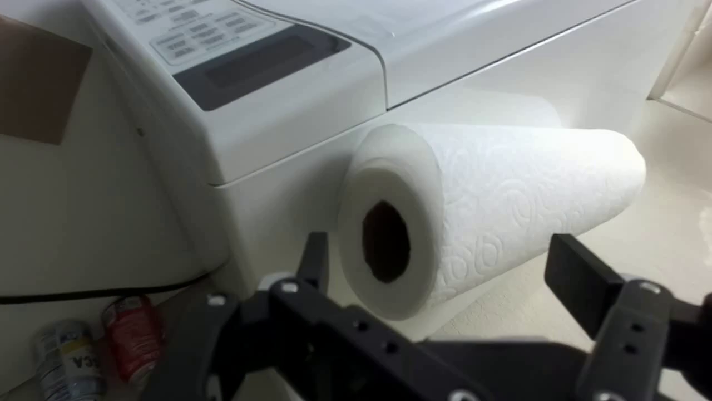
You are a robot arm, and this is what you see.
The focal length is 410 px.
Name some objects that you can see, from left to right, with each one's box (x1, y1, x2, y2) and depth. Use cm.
1. brown cardboard piece: [0, 16, 92, 145], 37.1 cm
2. black power cord: [0, 273, 209, 305], 56.1 cm
3. silver can: [33, 320, 107, 401], 48.5 cm
4. white microwave: [82, 0, 693, 295], 18.5 cm
5. red can: [102, 296, 163, 388], 53.3 cm
6. white paper towel roll: [338, 124, 645, 320], 19.4 cm

